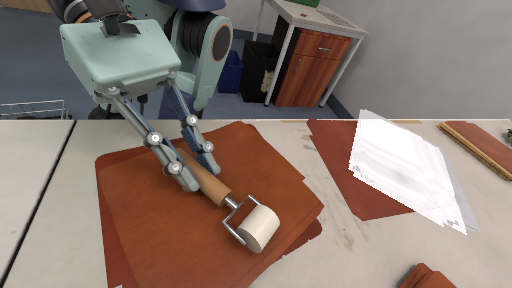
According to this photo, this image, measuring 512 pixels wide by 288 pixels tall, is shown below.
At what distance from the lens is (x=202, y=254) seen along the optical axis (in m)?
0.21

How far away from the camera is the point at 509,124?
742 mm

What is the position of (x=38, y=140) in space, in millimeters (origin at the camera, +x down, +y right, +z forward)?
(-5, -290, 258)

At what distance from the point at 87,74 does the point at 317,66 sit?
1654mm

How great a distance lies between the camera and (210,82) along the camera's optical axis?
1.702ft

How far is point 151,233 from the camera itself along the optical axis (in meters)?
0.21

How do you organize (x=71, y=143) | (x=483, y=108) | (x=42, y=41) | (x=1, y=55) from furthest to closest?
(x=42, y=41)
(x=1, y=55)
(x=483, y=108)
(x=71, y=143)

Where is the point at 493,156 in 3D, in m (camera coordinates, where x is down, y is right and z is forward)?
(0.032, 0.612, 0.498)

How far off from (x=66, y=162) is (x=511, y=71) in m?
1.64

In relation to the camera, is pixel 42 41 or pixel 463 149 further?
pixel 42 41

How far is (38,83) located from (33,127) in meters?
1.62

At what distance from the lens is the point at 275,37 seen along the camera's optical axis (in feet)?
5.61

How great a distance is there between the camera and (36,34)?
1.69 m

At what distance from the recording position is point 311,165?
0.34m

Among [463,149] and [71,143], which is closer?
[71,143]

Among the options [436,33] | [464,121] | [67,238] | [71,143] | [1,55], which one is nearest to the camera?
[67,238]

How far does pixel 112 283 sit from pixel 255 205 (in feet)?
0.54

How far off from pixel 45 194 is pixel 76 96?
1.53 metres

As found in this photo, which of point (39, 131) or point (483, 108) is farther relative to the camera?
point (483, 108)

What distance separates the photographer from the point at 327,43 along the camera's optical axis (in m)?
1.46

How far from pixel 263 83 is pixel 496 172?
1.40 m

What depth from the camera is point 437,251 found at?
28.6 cm

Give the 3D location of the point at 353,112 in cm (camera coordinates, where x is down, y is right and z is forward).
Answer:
(-28.8, 89.3, 176.9)
